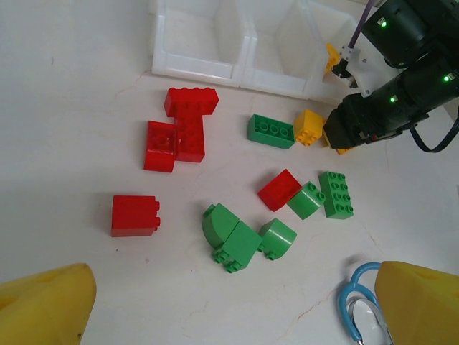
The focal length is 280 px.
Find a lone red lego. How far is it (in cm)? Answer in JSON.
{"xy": [134, 214], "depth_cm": 25.9}
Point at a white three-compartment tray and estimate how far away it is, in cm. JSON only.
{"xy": [201, 68], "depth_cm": 36.7}
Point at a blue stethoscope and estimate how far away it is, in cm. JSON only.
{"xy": [362, 302], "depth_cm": 34.7}
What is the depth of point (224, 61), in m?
0.41
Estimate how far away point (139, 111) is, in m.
0.34
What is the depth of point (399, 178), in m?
0.48
